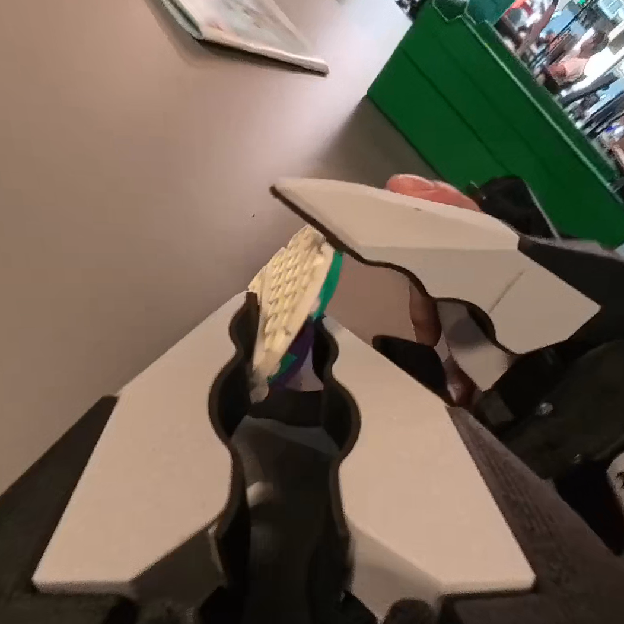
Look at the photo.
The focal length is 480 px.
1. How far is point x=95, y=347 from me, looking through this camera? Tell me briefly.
Point x=95, y=347 appears at a camera distance of 0.156 meters.
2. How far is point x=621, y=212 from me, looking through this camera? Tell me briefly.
Point x=621, y=212 appears at a camera distance of 0.459 meters.
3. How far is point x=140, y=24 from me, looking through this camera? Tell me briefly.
Point x=140, y=24 appears at a camera distance of 0.299 meters.
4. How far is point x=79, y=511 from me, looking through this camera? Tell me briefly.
Point x=79, y=511 appears at a camera distance of 0.068 meters.
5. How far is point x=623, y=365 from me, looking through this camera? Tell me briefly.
Point x=623, y=365 appears at a camera distance of 0.161 meters.
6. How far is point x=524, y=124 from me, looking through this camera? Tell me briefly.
Point x=524, y=124 appears at a camera distance of 0.461 meters.
